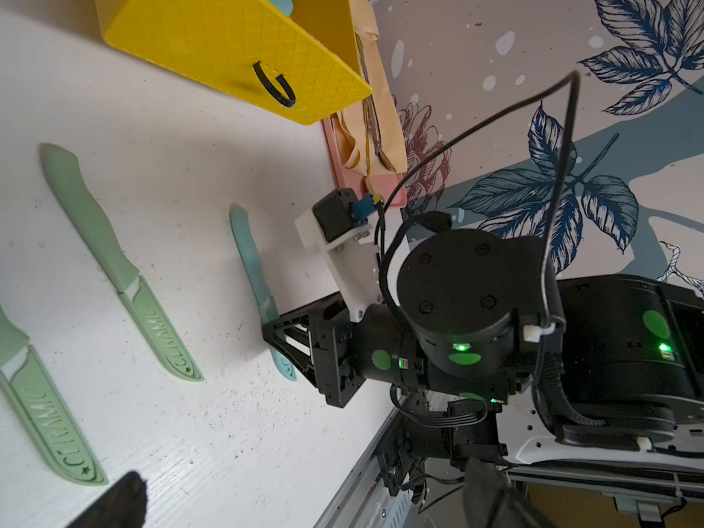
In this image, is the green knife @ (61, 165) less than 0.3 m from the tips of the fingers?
Yes
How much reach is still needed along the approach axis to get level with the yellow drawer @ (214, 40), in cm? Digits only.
15.8
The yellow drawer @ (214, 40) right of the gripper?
No
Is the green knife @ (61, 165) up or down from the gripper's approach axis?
up
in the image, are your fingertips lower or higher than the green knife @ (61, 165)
Lower
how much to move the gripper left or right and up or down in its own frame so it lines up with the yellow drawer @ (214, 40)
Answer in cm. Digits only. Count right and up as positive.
[-5.0, 12.0]
